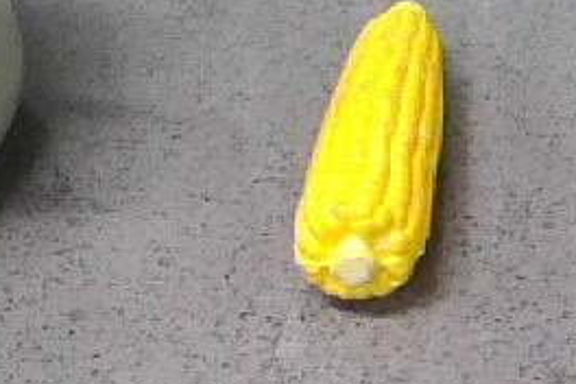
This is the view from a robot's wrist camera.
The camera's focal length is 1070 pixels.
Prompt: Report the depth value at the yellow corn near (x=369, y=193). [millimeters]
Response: roughly 372 mm

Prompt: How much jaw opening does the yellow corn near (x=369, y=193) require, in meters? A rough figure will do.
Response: roughly 0.04 m

